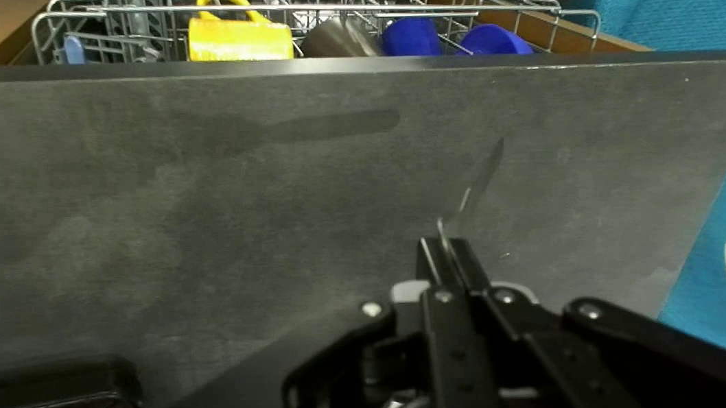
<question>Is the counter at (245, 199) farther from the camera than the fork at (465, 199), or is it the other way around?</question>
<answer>The fork</answer>
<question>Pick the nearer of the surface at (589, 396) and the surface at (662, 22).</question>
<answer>The surface at (589, 396)</answer>
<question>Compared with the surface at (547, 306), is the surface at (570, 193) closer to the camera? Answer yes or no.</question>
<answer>Yes</answer>
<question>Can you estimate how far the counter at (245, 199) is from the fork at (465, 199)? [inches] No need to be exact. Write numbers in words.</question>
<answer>Eight inches</answer>
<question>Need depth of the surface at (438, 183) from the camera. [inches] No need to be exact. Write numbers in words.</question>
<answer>Seventeen inches</answer>
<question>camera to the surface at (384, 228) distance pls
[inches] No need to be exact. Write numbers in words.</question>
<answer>Seventeen inches</answer>
